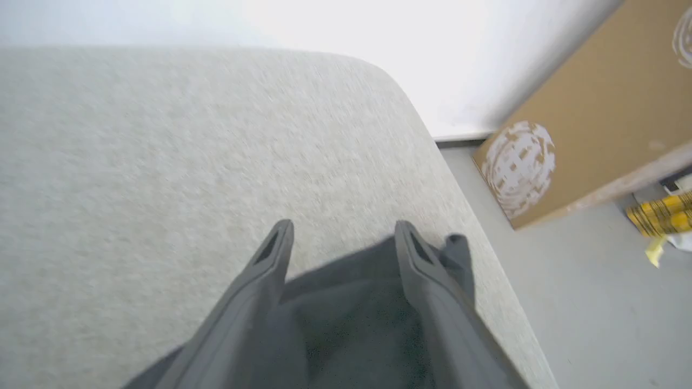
The brown cardboard box located at [594, 108] is at a depth of 476 millimeters.
Measured from the camera, the grey floor located at [583, 302] is 598 millimeters away.
The distance between the lens and the point at [85, 294] is 125 millimeters.
